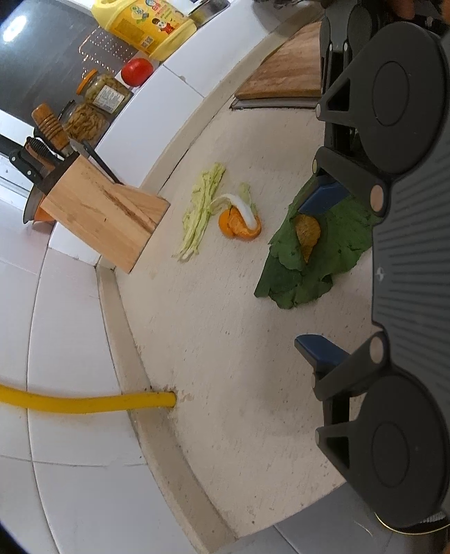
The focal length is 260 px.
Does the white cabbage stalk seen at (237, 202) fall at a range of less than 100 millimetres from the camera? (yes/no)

no

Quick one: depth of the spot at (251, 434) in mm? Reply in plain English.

I'd say 204 millimetres.

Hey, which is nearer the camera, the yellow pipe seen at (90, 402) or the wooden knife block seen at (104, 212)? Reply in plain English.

The yellow pipe.

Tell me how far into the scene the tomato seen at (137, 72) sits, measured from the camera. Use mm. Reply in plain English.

Around 384 millimetres.

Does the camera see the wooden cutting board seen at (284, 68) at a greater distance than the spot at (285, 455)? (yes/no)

yes

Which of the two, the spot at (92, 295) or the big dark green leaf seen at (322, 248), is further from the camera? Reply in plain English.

Looks like the spot at (92, 295).

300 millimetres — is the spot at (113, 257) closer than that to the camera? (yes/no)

no

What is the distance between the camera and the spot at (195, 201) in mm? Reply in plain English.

Its depth is about 377 millimetres.

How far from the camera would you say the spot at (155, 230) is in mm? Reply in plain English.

About 465 millimetres.

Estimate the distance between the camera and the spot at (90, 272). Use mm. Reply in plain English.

I'd say 500 millimetres.

